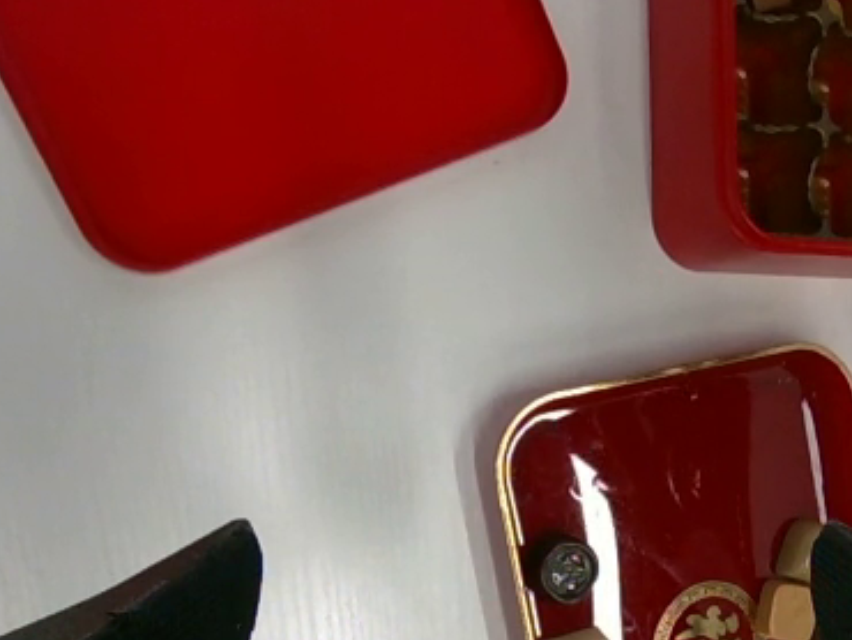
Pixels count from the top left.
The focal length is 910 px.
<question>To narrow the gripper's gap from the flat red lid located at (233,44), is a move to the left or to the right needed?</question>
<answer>Left</answer>
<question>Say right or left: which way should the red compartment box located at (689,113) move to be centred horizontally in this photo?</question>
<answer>Left</answer>
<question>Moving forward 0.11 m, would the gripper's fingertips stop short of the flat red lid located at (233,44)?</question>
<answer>Yes</answer>
